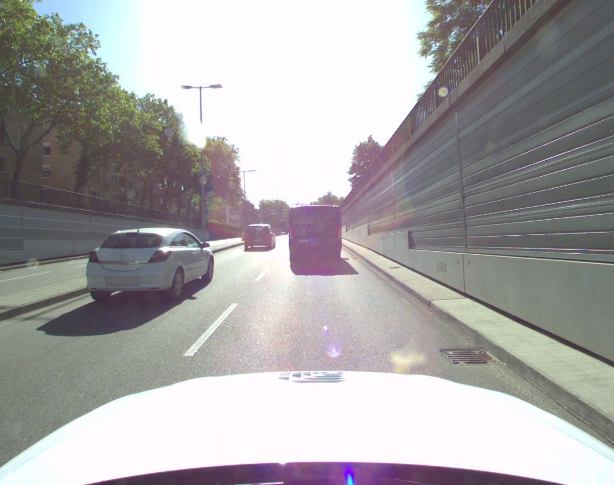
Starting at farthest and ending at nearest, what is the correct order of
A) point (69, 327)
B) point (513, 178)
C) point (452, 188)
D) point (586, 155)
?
point (452, 188), point (69, 327), point (513, 178), point (586, 155)

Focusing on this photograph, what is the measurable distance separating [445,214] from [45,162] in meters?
54.8

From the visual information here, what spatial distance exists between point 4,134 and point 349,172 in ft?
153

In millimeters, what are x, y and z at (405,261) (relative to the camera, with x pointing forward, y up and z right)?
(11756, -538, 2880)

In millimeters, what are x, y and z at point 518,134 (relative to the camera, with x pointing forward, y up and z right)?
(5079, 1385, 2726)

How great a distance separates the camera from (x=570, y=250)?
13.9ft

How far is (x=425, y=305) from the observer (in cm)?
732

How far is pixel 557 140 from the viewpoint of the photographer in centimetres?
429

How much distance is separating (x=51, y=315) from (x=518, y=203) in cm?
746

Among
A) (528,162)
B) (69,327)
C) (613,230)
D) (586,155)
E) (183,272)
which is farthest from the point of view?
(183,272)

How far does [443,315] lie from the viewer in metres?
6.27

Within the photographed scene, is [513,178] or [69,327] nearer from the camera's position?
[513,178]

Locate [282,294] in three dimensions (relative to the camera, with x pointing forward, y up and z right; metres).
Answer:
(8.53, -1.08, -0.51)

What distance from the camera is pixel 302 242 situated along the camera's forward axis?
1461 centimetres

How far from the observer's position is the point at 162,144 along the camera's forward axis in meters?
47.0

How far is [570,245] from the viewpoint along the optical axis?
13.9 feet

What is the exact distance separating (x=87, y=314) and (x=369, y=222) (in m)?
13.8

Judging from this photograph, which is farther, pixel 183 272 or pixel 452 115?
pixel 183 272

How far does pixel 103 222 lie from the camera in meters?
27.1

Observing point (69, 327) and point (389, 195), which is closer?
point (69, 327)

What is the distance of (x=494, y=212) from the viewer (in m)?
5.93

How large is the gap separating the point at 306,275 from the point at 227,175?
59925 mm

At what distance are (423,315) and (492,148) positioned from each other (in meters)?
2.75
